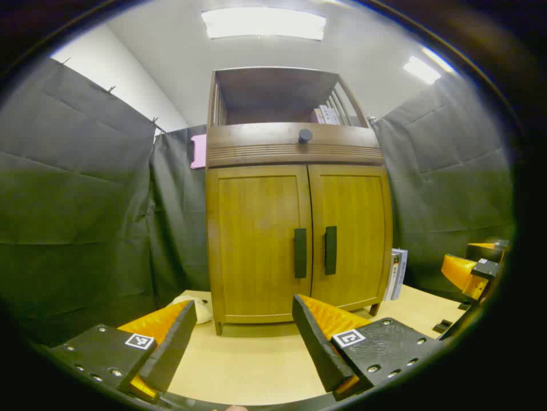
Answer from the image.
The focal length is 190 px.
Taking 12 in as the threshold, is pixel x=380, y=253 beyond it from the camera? Yes.
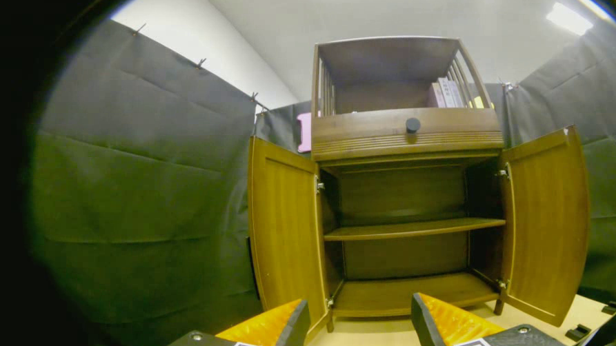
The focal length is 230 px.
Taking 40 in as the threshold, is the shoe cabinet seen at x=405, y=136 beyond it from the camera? No.
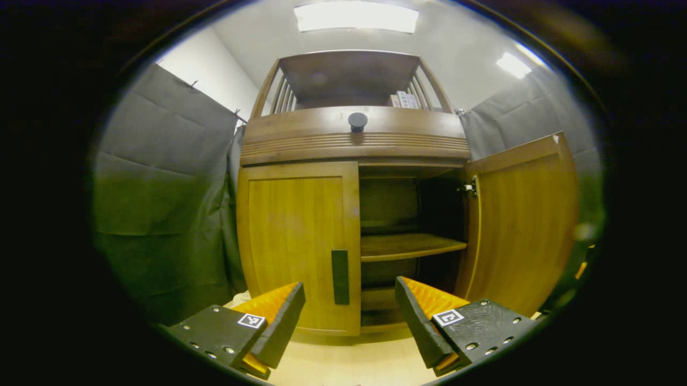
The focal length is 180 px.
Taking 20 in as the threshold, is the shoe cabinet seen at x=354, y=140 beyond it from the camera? No.
